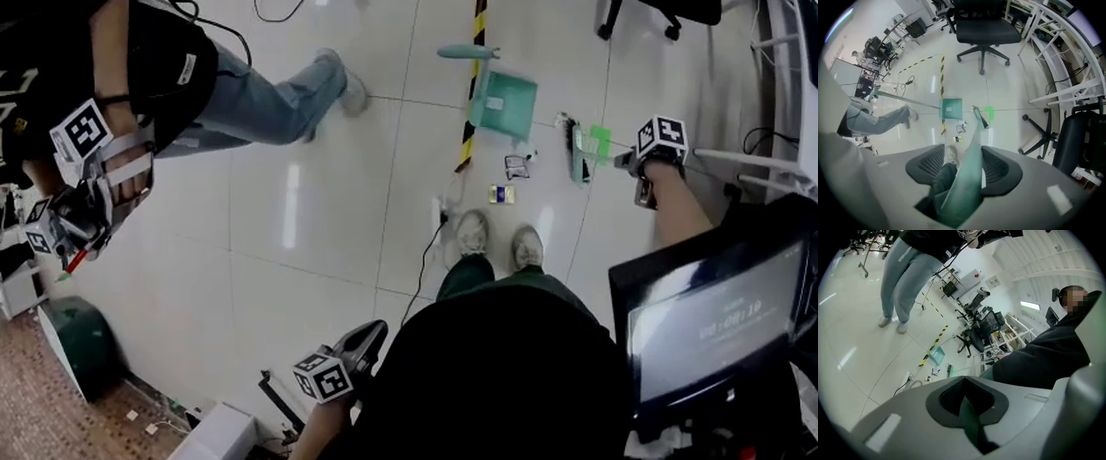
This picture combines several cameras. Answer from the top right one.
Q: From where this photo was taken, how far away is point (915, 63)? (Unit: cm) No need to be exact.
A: Roughly 98 cm
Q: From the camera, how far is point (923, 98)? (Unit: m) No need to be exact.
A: Roughly 0.87 m
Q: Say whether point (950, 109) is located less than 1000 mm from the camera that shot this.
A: Yes
